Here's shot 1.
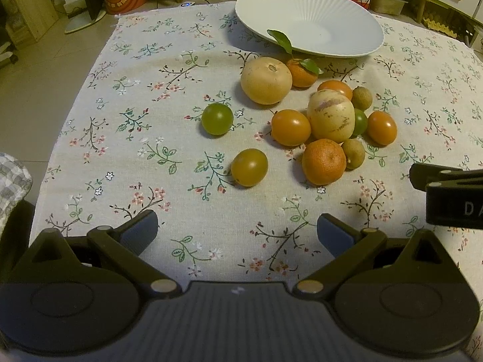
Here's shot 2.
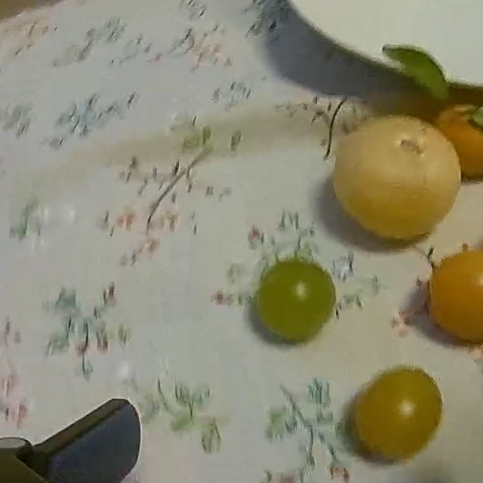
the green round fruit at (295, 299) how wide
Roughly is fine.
About 3 centimeters, judging by the image.
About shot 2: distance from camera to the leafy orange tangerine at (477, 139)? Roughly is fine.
Close to 26 centimeters.
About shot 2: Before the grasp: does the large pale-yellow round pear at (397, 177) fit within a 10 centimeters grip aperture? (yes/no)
Yes.
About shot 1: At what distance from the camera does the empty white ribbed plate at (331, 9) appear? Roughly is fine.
33 centimeters from the camera.
